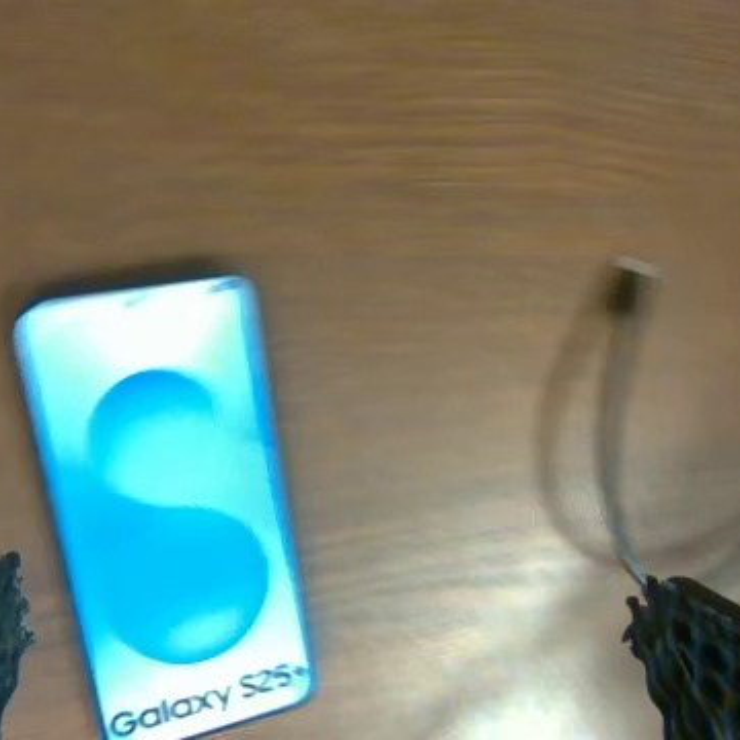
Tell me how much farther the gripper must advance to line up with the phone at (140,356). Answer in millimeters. About 127 millimeters.
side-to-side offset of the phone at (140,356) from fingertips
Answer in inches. Left: 2.6 inches.
